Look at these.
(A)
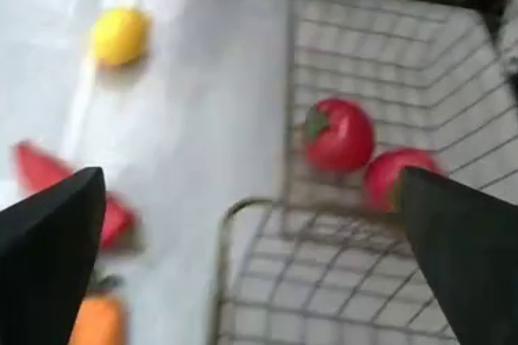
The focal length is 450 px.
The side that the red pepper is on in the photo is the left.
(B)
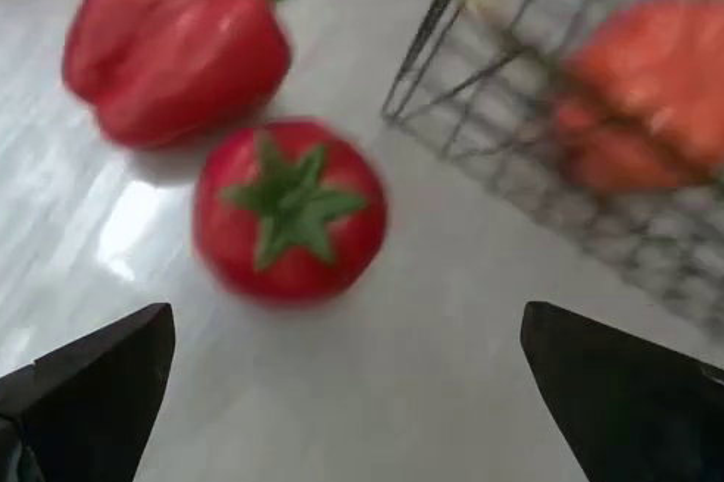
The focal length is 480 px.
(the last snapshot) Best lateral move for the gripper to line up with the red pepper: left.
